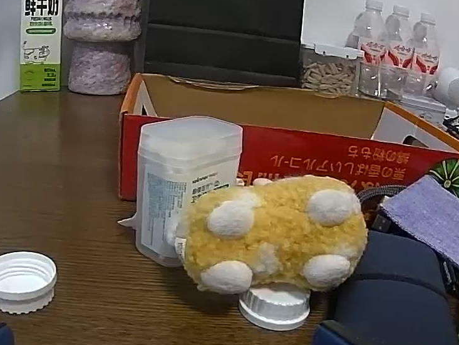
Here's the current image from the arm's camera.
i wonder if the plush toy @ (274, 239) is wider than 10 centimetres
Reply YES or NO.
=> NO
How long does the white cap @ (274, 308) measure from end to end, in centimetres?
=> Around 4 centimetres, longest side.
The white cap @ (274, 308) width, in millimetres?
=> 24 millimetres
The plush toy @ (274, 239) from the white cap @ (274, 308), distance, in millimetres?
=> I get 39 millimetres.
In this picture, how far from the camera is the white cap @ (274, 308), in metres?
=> It's roughly 0.24 metres from the lens.
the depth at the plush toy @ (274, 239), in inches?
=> Around 9 inches.
